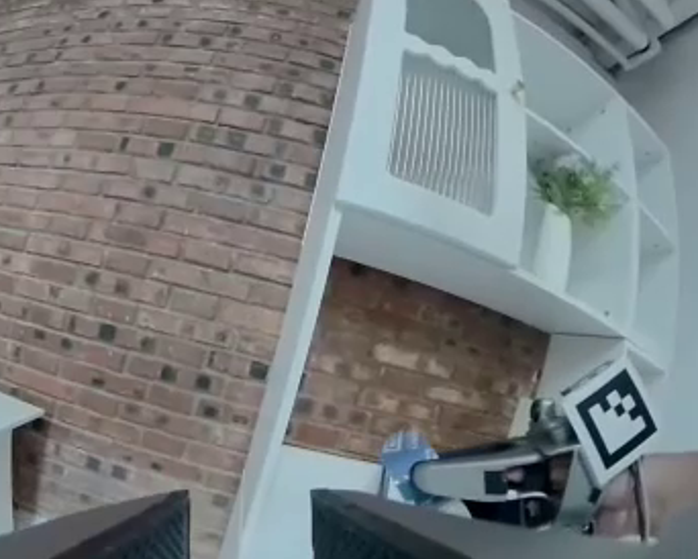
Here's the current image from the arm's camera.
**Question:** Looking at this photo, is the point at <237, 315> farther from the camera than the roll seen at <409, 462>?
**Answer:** yes

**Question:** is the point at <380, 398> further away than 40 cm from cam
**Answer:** yes

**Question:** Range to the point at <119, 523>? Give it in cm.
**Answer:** 4.6 cm

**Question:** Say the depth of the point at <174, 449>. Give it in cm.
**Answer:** 58.0 cm

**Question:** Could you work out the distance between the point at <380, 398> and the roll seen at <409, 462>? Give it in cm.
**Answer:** 51.4 cm

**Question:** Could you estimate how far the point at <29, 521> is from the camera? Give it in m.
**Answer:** 0.391 m

